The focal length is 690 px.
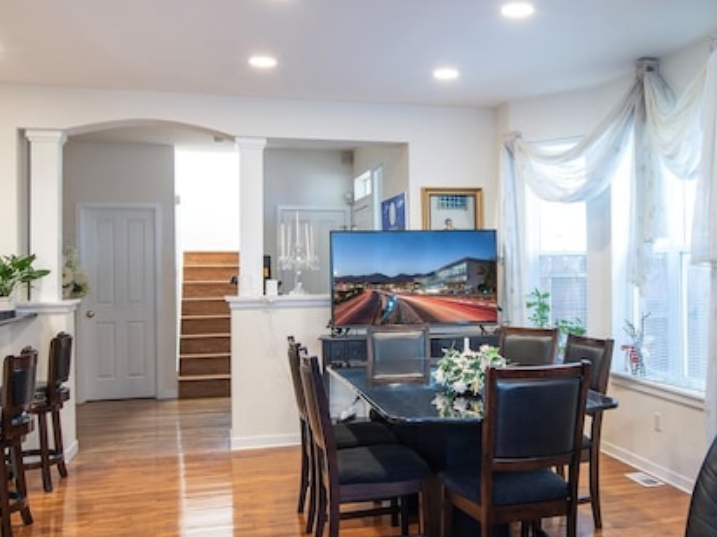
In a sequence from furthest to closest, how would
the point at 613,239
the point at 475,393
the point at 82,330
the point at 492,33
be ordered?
the point at 82,330 → the point at 613,239 → the point at 492,33 → the point at 475,393

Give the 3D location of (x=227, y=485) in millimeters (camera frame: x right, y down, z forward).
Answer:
(-868, 1458, 4665)

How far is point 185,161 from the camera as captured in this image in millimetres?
10428

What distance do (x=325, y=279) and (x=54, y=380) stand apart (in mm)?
4164

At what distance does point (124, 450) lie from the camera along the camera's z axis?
5.77 meters

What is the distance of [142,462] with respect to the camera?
537 centimetres

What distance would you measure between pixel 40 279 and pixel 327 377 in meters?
2.27

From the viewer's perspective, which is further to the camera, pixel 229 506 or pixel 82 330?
pixel 82 330

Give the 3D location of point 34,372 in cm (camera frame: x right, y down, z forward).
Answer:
(-177, 58, 397)

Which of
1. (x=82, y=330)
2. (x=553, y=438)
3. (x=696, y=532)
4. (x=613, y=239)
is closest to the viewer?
(x=696, y=532)

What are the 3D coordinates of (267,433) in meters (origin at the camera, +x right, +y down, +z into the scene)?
(-0.73, 1.36, 5.70)

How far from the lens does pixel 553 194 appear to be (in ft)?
17.1

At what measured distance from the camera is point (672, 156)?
419cm

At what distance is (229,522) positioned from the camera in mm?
3940

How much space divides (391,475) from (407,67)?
9.60 ft

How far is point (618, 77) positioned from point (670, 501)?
2.99 meters

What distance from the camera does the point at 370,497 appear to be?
3057mm

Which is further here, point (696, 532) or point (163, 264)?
point (163, 264)

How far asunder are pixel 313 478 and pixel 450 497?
891 millimetres

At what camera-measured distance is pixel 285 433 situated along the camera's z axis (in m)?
5.72

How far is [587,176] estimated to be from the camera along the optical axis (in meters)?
4.92

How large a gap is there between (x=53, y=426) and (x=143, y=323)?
3.28m

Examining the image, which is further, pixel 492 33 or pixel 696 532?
pixel 492 33
